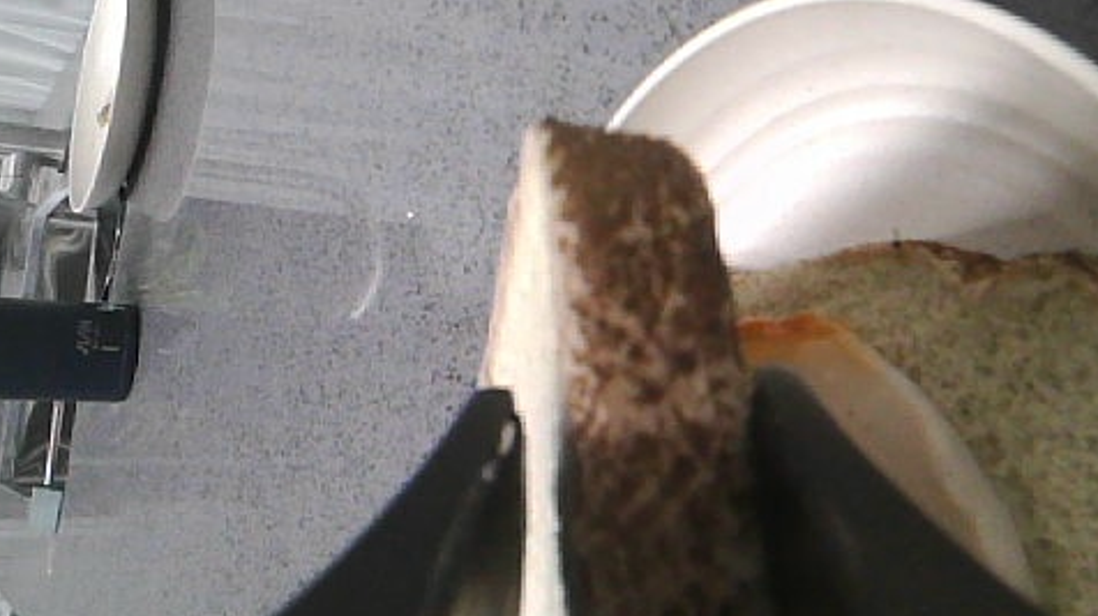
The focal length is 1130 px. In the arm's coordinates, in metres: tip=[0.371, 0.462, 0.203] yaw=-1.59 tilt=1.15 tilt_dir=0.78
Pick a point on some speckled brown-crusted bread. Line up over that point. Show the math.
Speckled brown-crusted bread: pixel (1092, 395)
Where the gripper would land: (1042, 479)
Gap right in the picture ≈ 0.009 m
Gap up in the picture ≈ 0.009 m
Picture right, in the arm's axes = (cos(yaw), sin(yaw)) = (cos(-1.59), sin(-1.59)) = (-0.019, -1.000)
Picture up, in the arm's axes = (-sin(yaw), cos(yaw)) = (1.000, -0.019)
Move = gap right · picture right + gap up · picture up = 0.009 · (-0.019, -1.000) + 0.009 · (1.000, -0.019) = (0.009, -0.009) m
Goal = tip + move = (0.371, 0.462) + (0.009, -0.009) = (0.380, 0.453) m
Distance to move = √(0.009² + (-0.009)²) = 0.013 m
Already lined up (within 0.02 m)? 0.013 < 0.02, so yes
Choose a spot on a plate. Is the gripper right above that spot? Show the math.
Plate: pixel (845, 114)
Where the gripper would land: (1042, 479)
Gap right in the picture ≈ -0.037 m
Gap up in the picture ≈ 0.064 m
Picture right, in the arm's axes = (cos(yaw), sin(yaw)) = (cos(-1.59), sin(-1.59)) = (-0.019, -1.000)
Picture up, in the arm's axes = (-sin(yaw), cos(yaw)) = (1.000, -0.019)
Move = gap right · picture right + gap up · picture up = -0.037 · (-0.019, -1.000) + 0.064 · (1.000, -0.019) = (0.065, 0.036) m
Goal = tip + move = (0.371, 0.462) + (0.065, 0.036) = (0.436, 0.498) m
Distance to move = √(0.065² + 0.036²) = 0.074 m
Lined up (within 0.02 m)? 0.074 ≥ 0.02, so no
